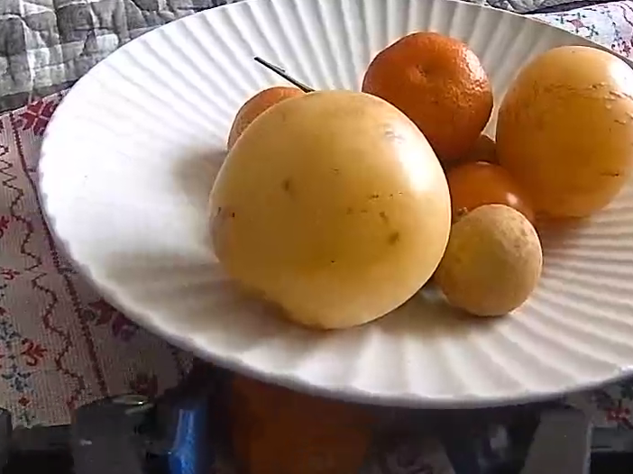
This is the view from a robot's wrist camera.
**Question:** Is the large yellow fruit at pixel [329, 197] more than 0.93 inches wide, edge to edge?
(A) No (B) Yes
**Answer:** B

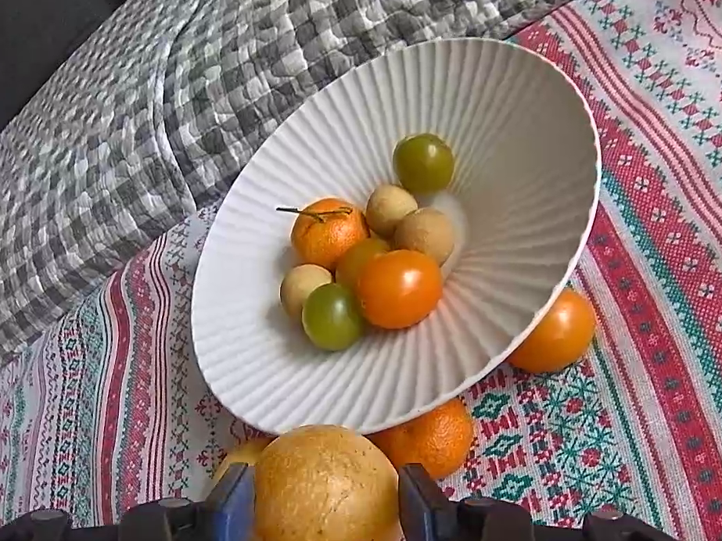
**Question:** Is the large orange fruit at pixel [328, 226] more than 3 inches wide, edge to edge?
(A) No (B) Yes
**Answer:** A

